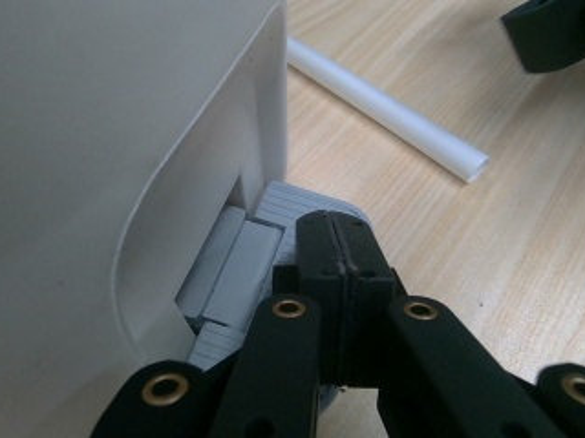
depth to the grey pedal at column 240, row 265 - 0.12 m
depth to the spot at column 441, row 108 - 0.18 m
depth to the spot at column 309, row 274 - 0.07 m
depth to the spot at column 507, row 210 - 0.14 m
